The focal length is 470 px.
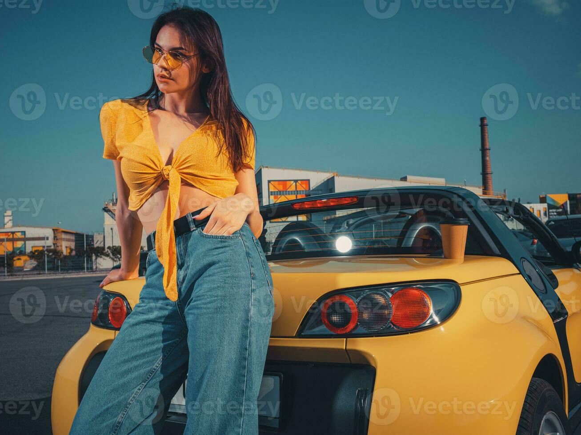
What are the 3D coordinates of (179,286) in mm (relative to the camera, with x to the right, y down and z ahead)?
(-288, 181, 1230)

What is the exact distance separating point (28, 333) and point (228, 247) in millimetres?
6672

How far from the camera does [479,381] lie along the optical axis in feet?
4.49

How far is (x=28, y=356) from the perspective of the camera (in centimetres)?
508

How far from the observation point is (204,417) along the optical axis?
115 centimetres

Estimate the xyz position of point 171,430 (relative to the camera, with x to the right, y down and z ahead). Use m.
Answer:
(-0.41, 0.73, 1.61)

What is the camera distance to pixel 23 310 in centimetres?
972

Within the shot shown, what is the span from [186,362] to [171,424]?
0.42 m

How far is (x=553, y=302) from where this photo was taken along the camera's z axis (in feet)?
6.72

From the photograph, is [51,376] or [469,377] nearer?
[469,377]

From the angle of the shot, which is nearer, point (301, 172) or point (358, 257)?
point (358, 257)

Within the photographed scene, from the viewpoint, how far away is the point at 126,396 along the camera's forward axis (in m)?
1.27

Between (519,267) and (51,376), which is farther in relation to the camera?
(51,376)

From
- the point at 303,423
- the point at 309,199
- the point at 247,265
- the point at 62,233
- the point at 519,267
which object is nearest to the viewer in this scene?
the point at 247,265

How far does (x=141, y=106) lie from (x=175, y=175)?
1.02ft

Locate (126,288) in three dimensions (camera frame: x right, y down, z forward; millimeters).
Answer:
(-630, 272, 1819)

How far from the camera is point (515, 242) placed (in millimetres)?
2108

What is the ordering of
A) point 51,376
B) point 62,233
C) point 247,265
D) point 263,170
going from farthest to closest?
1. point 62,233
2. point 263,170
3. point 51,376
4. point 247,265

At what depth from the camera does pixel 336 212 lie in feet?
8.39

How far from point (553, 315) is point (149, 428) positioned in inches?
65.2

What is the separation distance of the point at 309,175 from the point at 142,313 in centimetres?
4513

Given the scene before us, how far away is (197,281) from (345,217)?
1.52m

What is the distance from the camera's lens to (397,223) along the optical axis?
2591 millimetres
